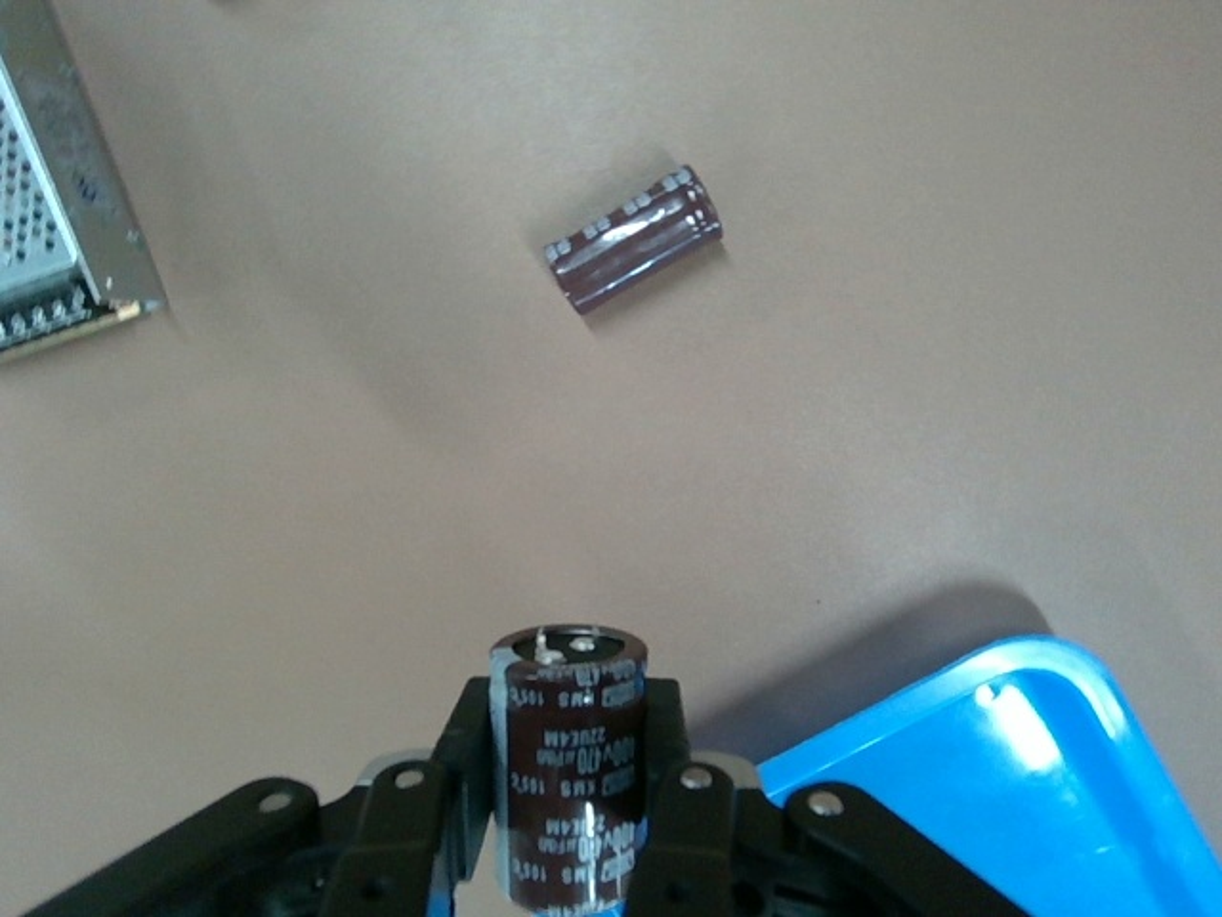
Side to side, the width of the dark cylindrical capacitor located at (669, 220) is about 2.5 centimeters.
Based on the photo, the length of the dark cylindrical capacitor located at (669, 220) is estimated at 6.0 centimeters.
